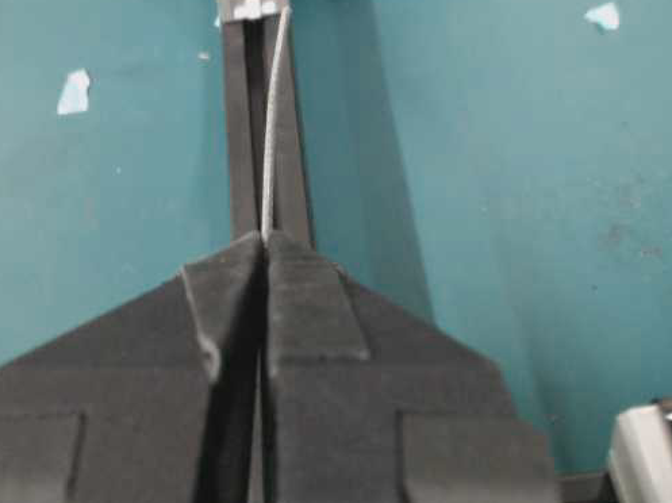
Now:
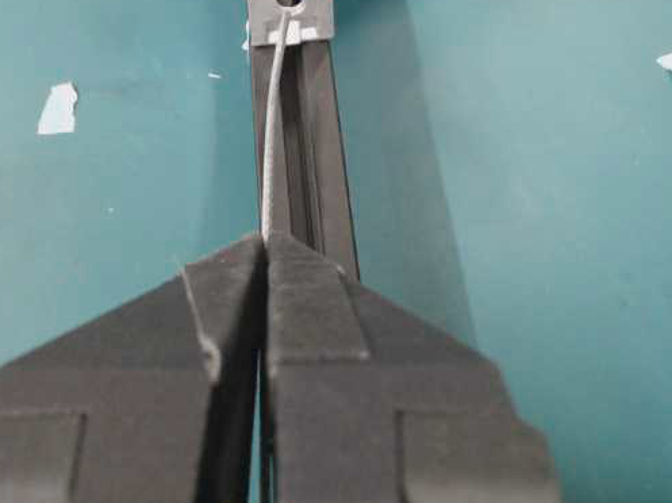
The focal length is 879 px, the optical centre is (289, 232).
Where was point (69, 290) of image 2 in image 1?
[84, 236]
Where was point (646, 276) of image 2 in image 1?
[570, 195]
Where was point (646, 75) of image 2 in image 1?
[576, 28]
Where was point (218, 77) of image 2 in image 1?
[207, 57]
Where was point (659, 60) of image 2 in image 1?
[587, 14]
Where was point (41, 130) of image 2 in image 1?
[60, 110]
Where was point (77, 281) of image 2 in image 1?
[91, 230]
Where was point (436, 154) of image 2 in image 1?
[391, 107]
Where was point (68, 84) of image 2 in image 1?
[82, 70]
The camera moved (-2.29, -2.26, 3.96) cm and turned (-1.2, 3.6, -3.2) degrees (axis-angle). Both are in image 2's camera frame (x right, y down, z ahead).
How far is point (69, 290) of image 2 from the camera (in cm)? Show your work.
Same point in image 1: (84, 236)
Lens distortion: small
With the camera's turn undone = (84, 236) rotated by (1.2, -3.6, 3.2) degrees = (25, 204)
Parallax in y = 204 - 290 = -86 px
Pixels from centre = 204 - 232 = -28 px
Depth = (focal length · move down - pixels from centre · move ahead) / parallax = (879 · (-2.26) - (-28) · 3.96) / (-86) = (-1986.54 - (-110.88)) / (-86) = -1875.66 / (-86) = 21.8 cm
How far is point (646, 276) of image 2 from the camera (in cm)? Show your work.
Same point in image 1: (570, 195)
Lens distortion: small
With the camera's turn undone = (570, 195) rotated by (1.2, -3.6, 3.2) degrees = (513, 191)
Parallax in x = 513 - 646 = -133 px
Pixels from centre = 513 - 289 = 224 px
Depth = (focal length · move right - pixels from centre · move ahead) / parallax = (879 · (-2.29) - 224 · 3.96) / (-133) = (-2012.91 - 887.04) / (-133) = -2899.95 / (-133) = 21.8 cm
